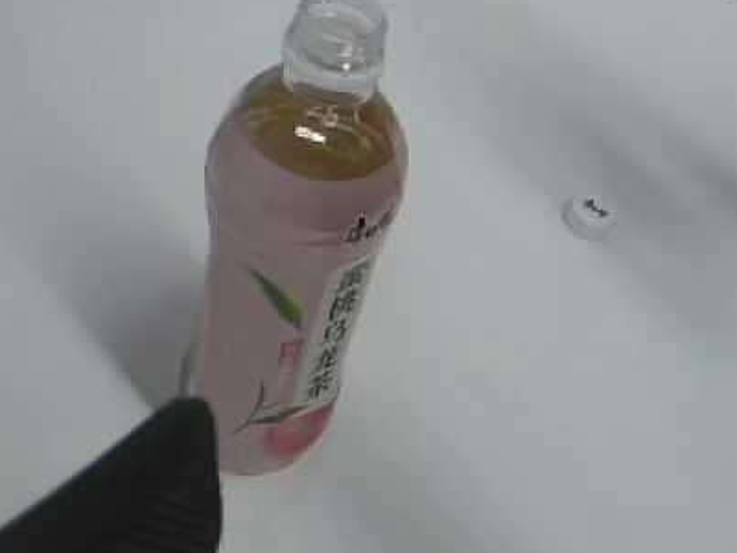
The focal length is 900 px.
the white cap offset from fingertips along pointing direction:
0.405 metres.
gripper advance to level with the bottle:
0.153 metres.
the bottle horizontal offset from tool tip:
0.056 metres left.
the white cap left or right of hand:
Right.
